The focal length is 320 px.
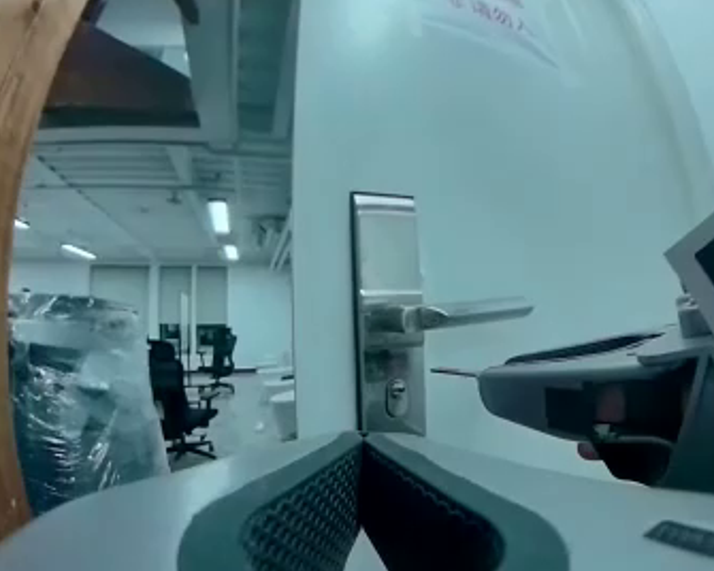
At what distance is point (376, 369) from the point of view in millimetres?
295

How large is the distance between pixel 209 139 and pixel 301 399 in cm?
236.7

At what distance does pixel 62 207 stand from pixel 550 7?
4520 mm

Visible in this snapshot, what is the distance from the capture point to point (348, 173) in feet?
1.026

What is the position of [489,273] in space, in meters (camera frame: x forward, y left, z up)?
(0.346, -0.148, 0.013)

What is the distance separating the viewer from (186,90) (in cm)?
143.3

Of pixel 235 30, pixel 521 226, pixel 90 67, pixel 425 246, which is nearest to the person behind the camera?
pixel 425 246

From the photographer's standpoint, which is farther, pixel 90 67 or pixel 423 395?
pixel 90 67

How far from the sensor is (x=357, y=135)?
1.046ft

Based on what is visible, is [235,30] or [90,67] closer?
[90,67]

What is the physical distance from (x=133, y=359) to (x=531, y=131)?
0.996 metres

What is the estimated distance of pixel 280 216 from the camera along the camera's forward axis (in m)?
3.373

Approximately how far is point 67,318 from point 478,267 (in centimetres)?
75.9

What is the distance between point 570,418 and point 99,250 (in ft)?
15.604

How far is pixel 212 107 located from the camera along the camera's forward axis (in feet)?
5.683

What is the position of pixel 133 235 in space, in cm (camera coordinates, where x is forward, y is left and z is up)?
(344.4, 272.3, 60.2)

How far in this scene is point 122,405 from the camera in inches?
25.92

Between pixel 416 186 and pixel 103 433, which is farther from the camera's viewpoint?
pixel 103 433

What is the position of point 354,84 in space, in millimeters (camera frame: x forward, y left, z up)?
(325, 3, 226)

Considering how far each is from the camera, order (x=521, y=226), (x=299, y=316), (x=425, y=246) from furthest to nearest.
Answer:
(x=521, y=226) → (x=425, y=246) → (x=299, y=316)

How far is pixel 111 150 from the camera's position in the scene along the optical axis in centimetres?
210.8

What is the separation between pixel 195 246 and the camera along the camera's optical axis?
3486mm

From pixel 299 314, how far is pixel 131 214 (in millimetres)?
4022
